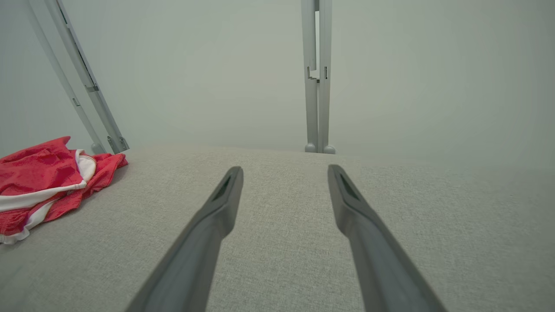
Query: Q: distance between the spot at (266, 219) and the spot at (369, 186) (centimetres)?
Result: approximately 17.2 cm
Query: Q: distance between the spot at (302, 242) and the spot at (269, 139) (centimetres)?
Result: approximately 59.2 cm
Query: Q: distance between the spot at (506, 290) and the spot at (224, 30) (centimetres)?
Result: approximately 81.8 cm
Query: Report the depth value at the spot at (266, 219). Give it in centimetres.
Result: approximately 29.6 cm
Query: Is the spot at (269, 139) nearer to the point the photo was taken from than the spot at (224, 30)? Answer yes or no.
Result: no
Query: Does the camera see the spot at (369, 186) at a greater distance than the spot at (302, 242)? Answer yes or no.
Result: yes
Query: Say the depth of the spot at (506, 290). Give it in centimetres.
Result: approximately 19.0 cm
